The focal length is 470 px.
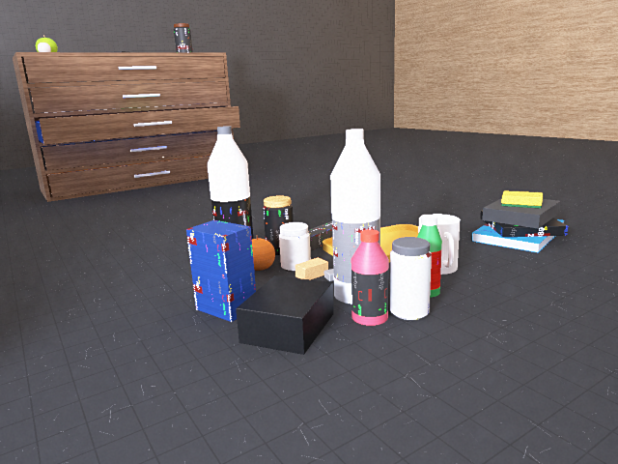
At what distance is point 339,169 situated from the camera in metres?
0.81

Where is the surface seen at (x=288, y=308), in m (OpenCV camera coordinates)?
(-0.032, 0.118, 0.719)

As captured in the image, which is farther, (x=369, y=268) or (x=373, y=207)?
(x=373, y=207)

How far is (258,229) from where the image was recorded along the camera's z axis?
1.35 m

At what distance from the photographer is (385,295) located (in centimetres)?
78.1

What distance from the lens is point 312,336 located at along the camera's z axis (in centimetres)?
73.4

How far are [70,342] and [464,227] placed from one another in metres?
0.99

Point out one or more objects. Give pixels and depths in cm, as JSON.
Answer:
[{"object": "box", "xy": [221, 267], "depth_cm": 79.3}, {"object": "bottle", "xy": [352, 208], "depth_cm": 81.1}, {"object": "sponge", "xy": [521, 199], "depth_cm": 115.3}, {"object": "jar", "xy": [276, 217], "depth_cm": 110.2}]

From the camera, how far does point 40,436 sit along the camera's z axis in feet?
1.84

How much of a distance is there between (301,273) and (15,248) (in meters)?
0.84

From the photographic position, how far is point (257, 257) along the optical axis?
100.7 centimetres

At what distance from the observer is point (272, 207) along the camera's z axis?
3.606ft

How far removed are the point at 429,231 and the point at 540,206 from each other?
1.493ft

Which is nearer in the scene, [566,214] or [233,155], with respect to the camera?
[233,155]

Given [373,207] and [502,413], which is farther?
[373,207]

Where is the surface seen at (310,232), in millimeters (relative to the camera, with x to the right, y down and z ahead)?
(4, 1, 1179)

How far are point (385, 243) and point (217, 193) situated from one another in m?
0.44

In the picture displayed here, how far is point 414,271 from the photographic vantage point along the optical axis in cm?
76.4
